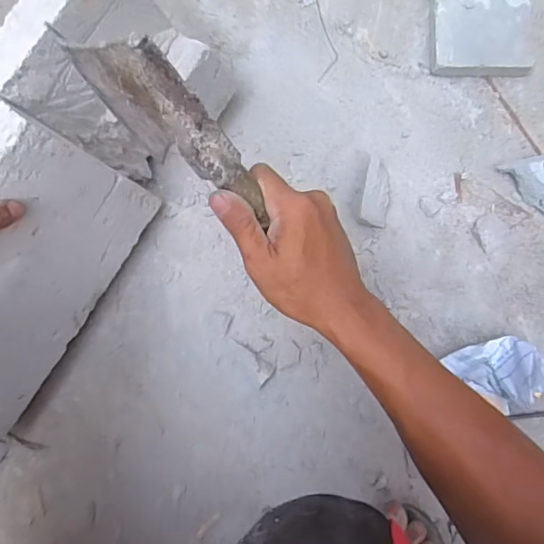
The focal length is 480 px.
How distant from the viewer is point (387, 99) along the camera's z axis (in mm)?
579

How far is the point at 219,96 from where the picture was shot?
0.532 m

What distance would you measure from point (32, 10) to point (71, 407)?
1.398ft

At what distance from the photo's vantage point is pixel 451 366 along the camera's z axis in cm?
54.6

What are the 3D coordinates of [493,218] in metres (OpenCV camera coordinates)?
(0.266, -0.065, 0.564)

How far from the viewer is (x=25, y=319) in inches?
19.14

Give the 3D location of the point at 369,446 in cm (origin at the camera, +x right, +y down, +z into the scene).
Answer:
(11.3, 20.1, 56.9)

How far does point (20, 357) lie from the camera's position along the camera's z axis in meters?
0.508

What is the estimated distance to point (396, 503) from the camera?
54.8cm

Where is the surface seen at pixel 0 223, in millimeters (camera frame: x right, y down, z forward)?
(-214, -39, 384)

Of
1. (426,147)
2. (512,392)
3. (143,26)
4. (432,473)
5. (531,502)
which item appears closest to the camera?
(531,502)

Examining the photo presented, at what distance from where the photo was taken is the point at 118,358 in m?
0.589

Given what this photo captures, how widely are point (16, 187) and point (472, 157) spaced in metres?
0.494

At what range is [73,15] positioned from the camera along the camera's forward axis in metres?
0.399

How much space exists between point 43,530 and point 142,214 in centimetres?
37.9

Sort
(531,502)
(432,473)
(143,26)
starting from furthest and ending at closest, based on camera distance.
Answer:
(143,26), (432,473), (531,502)

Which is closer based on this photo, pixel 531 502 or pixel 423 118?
pixel 531 502

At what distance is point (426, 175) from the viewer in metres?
0.576

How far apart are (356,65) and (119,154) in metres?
0.309

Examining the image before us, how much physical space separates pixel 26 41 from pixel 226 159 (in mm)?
220

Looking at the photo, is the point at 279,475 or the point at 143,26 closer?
the point at 143,26

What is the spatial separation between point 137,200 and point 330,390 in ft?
1.014

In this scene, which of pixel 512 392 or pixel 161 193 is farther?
pixel 161 193
